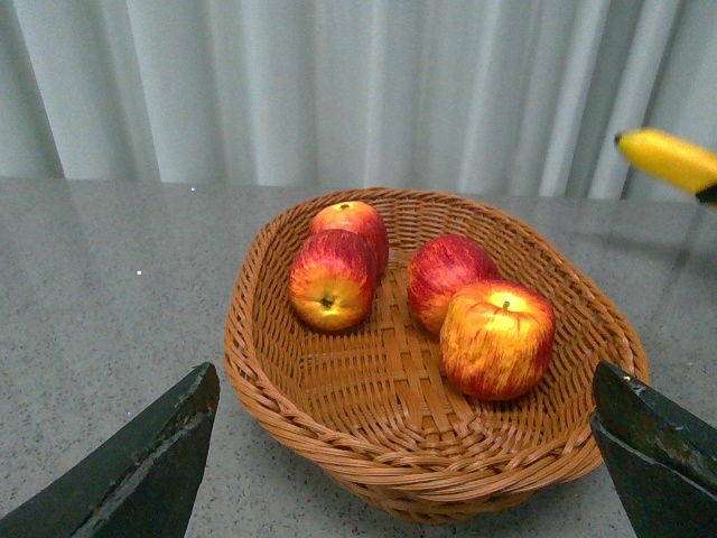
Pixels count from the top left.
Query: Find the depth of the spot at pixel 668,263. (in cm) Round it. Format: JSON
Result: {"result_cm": 48}
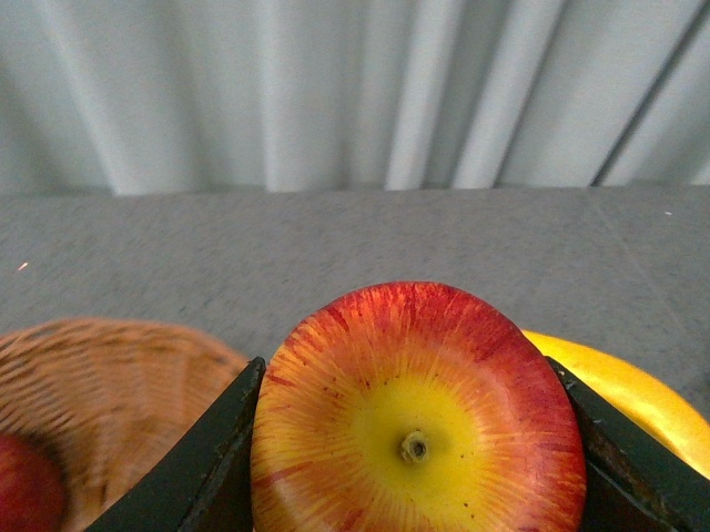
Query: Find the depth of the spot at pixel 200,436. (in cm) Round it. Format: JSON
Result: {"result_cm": 7}
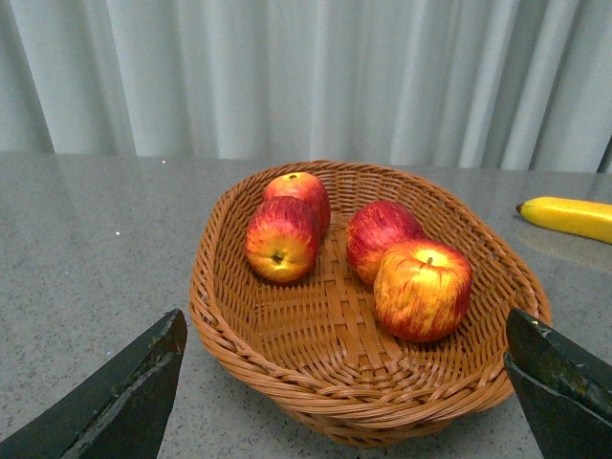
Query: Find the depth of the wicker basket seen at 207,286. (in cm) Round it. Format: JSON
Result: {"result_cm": 25}
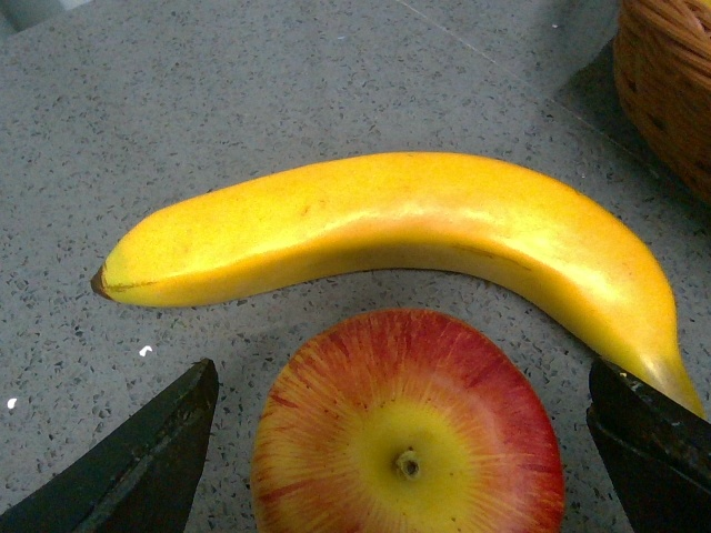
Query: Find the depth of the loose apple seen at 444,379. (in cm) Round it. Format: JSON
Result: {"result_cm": 8}
